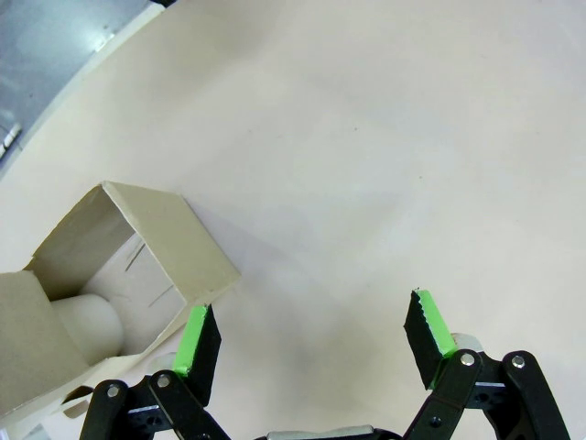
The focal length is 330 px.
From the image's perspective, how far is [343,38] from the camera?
0.240 metres

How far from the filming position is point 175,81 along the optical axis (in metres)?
0.259

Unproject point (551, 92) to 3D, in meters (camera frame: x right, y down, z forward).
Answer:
(0.229, -0.117, 0.213)

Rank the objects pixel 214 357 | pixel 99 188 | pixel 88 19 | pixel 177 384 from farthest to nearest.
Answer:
pixel 88 19 → pixel 99 188 → pixel 214 357 → pixel 177 384

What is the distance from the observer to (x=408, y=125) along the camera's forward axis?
0.757 feet

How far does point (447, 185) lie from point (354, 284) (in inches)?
3.91

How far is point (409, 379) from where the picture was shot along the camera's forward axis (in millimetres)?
222

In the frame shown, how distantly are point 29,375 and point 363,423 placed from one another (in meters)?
0.232

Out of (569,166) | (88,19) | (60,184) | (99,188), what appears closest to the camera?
(99,188)

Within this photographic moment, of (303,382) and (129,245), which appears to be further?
(129,245)

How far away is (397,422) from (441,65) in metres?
0.286

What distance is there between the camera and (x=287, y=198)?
0.789ft

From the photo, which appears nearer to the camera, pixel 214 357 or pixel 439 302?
pixel 214 357

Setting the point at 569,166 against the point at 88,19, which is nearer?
the point at 569,166

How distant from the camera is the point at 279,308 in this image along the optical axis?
0.780 ft

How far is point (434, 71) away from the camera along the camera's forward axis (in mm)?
229

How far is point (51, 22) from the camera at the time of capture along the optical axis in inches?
54.82

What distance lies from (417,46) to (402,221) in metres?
0.145

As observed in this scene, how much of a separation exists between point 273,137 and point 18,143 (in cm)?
194.0

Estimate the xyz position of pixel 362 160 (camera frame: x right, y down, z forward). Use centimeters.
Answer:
(5.0, -4.6, 23.4)

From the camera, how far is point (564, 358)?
0.663ft

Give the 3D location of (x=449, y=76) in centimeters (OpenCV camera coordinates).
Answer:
(12.5, -11.8, 22.7)

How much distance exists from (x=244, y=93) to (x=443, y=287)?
212 mm
